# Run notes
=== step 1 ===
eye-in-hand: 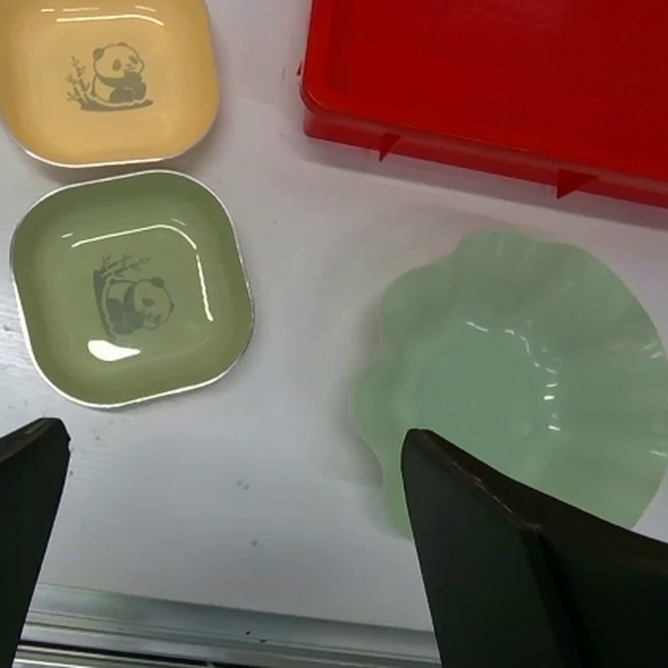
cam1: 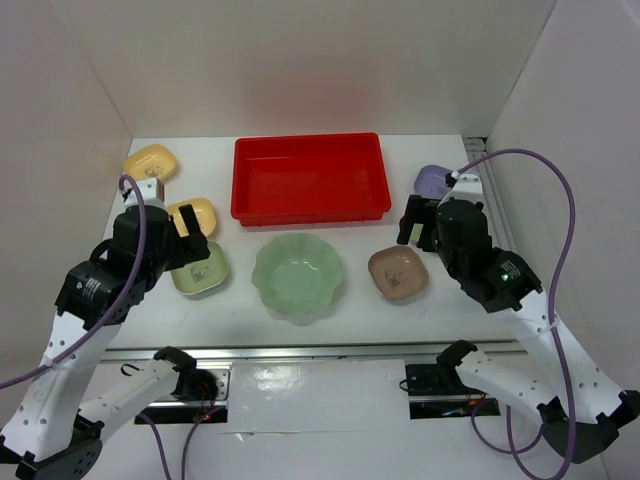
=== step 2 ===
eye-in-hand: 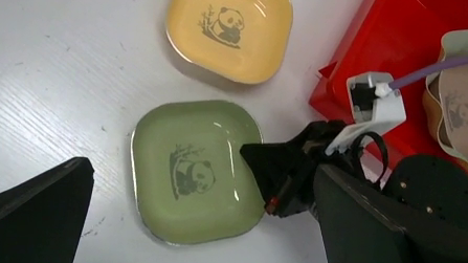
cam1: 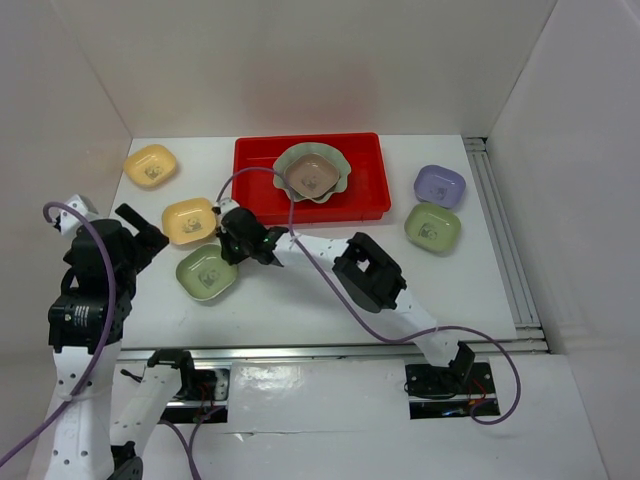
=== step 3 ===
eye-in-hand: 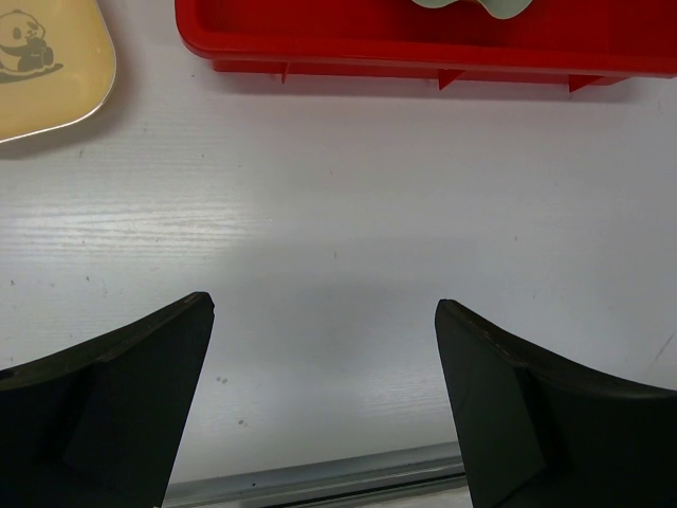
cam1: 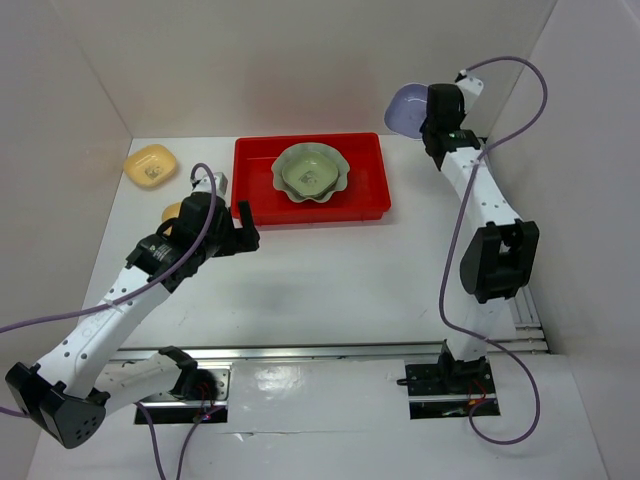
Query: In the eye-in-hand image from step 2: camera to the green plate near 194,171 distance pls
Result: 17.6 inches
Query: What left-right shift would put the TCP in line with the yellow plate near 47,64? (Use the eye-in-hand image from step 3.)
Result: 8.4 inches left
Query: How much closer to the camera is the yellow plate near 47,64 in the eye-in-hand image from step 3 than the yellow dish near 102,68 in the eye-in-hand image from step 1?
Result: 4.8 inches
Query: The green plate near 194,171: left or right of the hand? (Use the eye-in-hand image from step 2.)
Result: left
